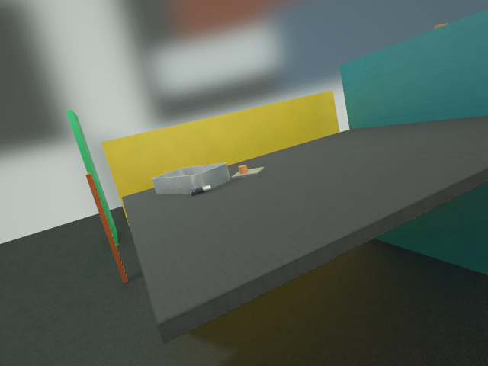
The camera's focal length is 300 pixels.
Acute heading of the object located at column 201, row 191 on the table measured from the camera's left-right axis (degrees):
15
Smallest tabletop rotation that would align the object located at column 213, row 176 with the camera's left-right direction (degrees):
41
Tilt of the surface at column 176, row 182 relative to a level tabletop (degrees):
90
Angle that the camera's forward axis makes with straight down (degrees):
78
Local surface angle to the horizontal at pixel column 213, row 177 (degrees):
90
